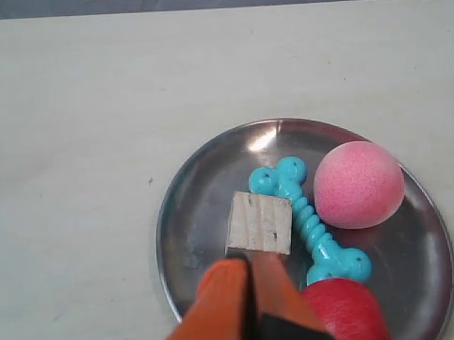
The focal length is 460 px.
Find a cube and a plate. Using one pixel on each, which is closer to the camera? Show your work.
Cube: at (258, 224), depth ≈ 37.1 cm
Plate: at (194, 210), depth ≈ 42.0 cm
Compare the depths: 37.1 < 42.0
Answer: cube
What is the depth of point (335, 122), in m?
0.512
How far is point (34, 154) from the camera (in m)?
0.435
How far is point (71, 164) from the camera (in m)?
0.434
